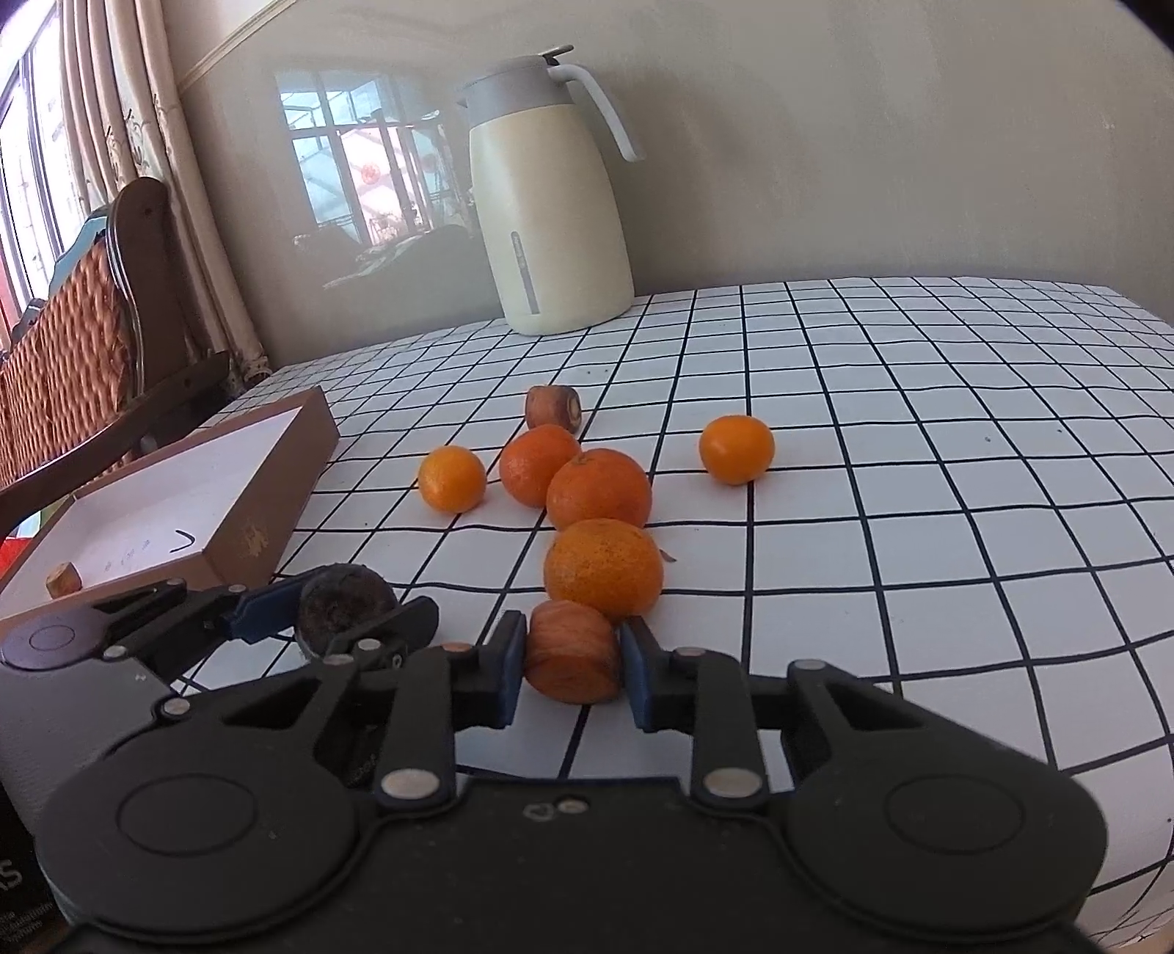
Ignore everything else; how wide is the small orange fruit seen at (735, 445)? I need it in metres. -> Close to 0.033 metres.
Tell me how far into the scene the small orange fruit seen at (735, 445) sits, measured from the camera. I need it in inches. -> Around 8.8 inches.
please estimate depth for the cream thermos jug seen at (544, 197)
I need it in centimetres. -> The camera is 42.7 centimetres from the cream thermos jug seen at (544, 197).
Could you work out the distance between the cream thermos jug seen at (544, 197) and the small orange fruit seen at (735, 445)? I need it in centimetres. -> I get 32.8 centimetres.
